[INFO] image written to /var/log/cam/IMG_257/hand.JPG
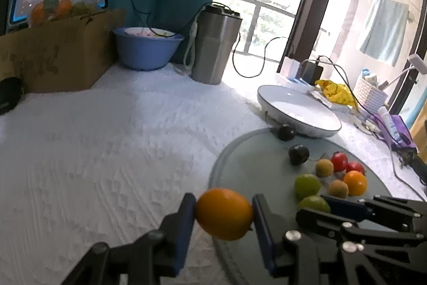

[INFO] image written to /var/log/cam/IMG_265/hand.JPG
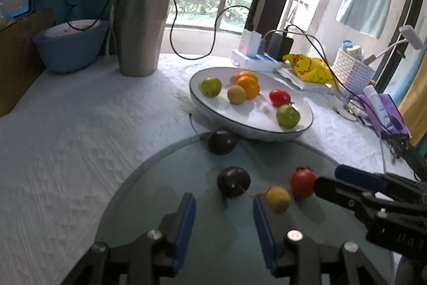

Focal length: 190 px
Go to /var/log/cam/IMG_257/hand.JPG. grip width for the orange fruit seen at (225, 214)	4 cm
